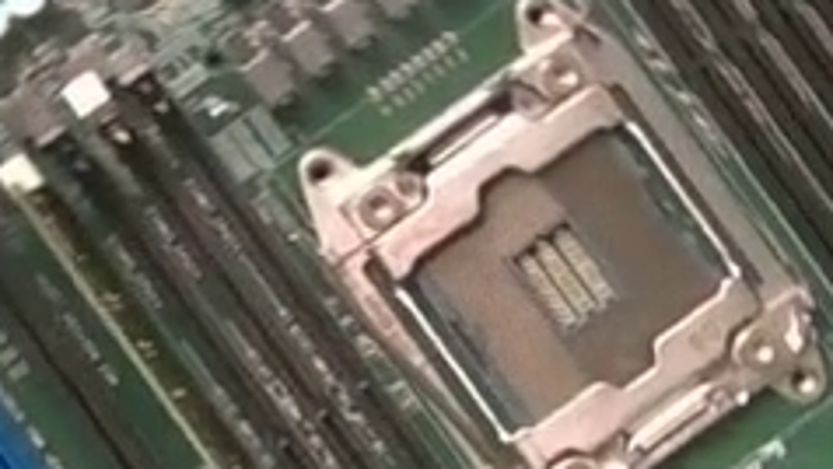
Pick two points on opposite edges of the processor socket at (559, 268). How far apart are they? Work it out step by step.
Actual size ~ 8.3 cm
Opposite edges: (446, 113), (685, 441)
Size in the image = sqrt((685 - 446)**2 + (441 - 113)**2) = 406 px
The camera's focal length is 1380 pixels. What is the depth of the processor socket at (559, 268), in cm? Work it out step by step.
Distance = focal length * actual size / size in the image = 1380 * 8.3 / 406 = 28.2 cm
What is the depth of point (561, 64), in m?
0.282
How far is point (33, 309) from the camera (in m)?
0.283
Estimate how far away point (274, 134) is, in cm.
28.9
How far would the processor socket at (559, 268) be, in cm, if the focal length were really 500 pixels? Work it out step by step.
Distance = focal length * actual size / size in the image = 500 * 8.3 / 406 = 10.2 cm
